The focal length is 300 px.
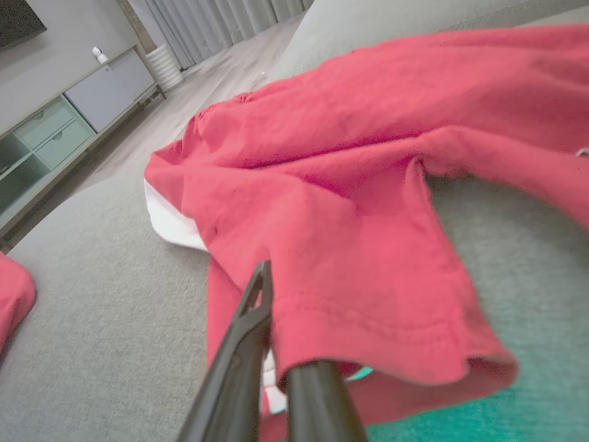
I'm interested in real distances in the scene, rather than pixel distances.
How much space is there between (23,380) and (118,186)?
9.91 inches

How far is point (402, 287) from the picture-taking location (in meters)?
0.101

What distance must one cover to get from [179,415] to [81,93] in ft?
8.538

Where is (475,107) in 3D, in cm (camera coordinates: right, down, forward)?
(6.9, -4.3, 12.3)

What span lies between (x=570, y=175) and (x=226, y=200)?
124 millimetres

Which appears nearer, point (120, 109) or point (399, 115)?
point (399, 115)

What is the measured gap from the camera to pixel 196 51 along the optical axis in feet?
11.934

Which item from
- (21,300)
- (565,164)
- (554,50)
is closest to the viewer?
(565,164)

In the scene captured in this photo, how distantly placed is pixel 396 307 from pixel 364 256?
0.87 inches

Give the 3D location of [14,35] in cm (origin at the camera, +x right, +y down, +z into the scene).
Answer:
(-192.9, -129.3, 195.4)

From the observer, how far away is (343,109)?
147mm

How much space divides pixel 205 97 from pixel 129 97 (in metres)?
0.747

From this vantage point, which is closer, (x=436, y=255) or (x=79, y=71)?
(x=436, y=255)

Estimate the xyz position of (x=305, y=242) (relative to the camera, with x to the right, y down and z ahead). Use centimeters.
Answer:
(0.3, 0.7, 9.7)

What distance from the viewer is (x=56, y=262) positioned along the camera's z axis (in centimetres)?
26.8

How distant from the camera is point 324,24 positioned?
59.4 centimetres

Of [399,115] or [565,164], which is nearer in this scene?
[565,164]

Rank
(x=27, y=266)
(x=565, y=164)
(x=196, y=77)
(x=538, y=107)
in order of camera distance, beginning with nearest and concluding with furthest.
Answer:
1. (x=565, y=164)
2. (x=538, y=107)
3. (x=27, y=266)
4. (x=196, y=77)

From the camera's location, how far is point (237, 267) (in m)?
0.120

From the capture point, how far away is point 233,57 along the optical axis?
9.677 feet

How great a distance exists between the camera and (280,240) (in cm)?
9.9

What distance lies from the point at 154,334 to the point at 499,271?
0.516 feet

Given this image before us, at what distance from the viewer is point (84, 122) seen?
80.93 inches
